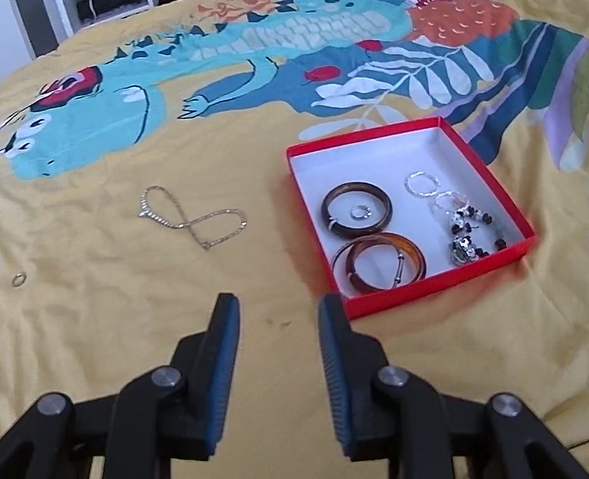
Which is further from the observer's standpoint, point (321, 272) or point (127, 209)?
point (127, 209)

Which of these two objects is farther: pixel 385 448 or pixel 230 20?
pixel 230 20

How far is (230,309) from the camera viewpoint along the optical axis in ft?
0.364

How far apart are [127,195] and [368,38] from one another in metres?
0.556

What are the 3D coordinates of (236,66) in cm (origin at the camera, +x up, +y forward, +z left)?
(31.9, 65.4, 10.7)

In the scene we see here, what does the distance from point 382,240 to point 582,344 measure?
224mm

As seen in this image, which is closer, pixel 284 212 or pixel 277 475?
pixel 277 475

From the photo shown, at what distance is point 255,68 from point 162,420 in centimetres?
67.0

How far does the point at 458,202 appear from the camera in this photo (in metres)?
0.395

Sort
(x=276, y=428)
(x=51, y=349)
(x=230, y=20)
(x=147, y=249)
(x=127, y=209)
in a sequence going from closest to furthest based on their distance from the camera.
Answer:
1. (x=276, y=428)
2. (x=51, y=349)
3. (x=147, y=249)
4. (x=127, y=209)
5. (x=230, y=20)

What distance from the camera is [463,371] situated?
0.884 feet

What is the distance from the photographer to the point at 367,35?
2.288 feet

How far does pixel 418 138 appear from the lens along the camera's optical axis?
0.454m

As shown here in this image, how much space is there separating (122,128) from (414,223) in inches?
18.87

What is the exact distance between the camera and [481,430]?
0.224ft

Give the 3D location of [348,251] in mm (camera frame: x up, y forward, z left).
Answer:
(-12, 364, -52)

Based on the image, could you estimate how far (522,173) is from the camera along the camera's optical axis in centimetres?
39.9

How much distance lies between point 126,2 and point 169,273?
5.170ft

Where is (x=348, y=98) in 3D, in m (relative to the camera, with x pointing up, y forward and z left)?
(0.208, 0.538, -0.083)

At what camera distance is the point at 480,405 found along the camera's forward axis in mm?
75

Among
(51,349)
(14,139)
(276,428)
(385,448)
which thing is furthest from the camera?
(14,139)

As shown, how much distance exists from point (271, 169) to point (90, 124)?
38.6 cm

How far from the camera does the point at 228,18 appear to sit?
87.2cm
